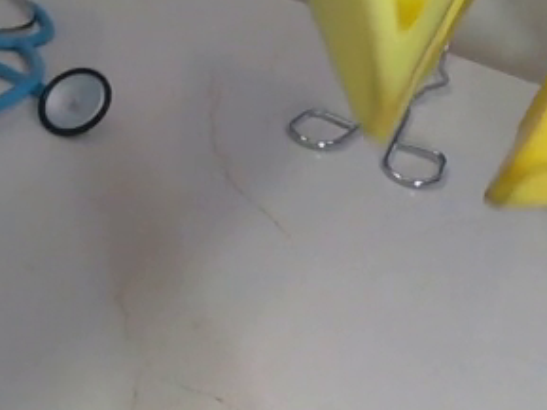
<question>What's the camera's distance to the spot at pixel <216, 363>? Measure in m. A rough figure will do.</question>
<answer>0.32 m</answer>
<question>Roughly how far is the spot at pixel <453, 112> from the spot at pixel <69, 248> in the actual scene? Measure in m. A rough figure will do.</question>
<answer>0.31 m</answer>
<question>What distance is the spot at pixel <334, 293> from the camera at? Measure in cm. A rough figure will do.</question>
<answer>37 cm</answer>
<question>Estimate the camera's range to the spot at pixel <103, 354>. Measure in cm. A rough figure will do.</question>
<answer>31 cm</answer>
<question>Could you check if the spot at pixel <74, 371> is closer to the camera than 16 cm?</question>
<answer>no</answer>
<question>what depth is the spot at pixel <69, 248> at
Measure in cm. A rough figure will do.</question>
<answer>37 cm</answer>
